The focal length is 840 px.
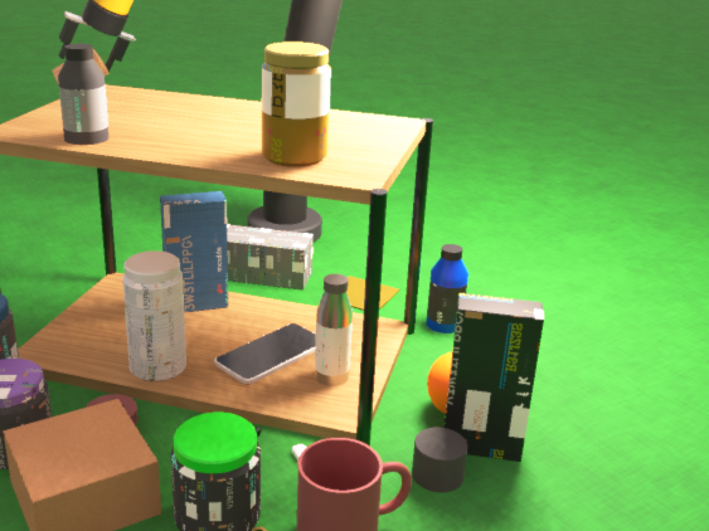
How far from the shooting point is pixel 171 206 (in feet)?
3.733

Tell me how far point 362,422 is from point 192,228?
0.383m

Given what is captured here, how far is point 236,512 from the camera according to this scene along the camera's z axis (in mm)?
819

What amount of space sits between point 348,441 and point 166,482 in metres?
0.214

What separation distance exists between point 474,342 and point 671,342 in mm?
461

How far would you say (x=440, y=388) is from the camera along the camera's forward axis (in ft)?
3.323

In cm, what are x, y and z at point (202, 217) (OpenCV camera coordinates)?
(-21.1, -6.7, 115.9)

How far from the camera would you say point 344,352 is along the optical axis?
105.1 centimetres

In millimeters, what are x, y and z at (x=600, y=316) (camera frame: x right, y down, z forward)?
(373, 77, 1301)

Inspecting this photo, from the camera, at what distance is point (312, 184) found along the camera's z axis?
34.02 inches

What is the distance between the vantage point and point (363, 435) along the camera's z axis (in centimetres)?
97.0

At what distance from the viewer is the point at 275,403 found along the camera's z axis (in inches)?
40.39

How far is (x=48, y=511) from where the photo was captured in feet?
2.590

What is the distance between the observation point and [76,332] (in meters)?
1.149

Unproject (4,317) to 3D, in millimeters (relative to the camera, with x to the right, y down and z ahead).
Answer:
(-396, 59, 942)
